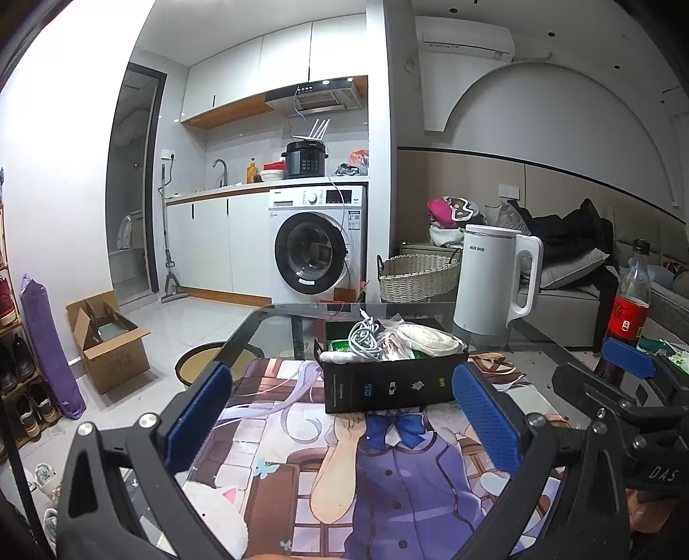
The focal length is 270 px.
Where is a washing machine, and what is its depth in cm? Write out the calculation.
Position in the image: (317, 248)
Edge pixels: (270, 245), (365, 242)
Span in pixels = √((365 - 270)² + (245 - 242)²) = 95 px
Real span ≈ 58.8 cm
Depth = focal length × real span / span in pixels = 270 × 58.8 / 95 = 167.1 cm
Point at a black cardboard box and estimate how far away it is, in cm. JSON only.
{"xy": [394, 386], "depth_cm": 29.3}
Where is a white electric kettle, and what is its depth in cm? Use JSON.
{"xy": [495, 282], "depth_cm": 47.3}
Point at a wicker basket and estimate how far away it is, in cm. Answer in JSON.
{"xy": [416, 278], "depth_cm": 121.9}
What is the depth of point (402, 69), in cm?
158.4
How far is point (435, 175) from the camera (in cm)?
179.7
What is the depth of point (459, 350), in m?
0.29
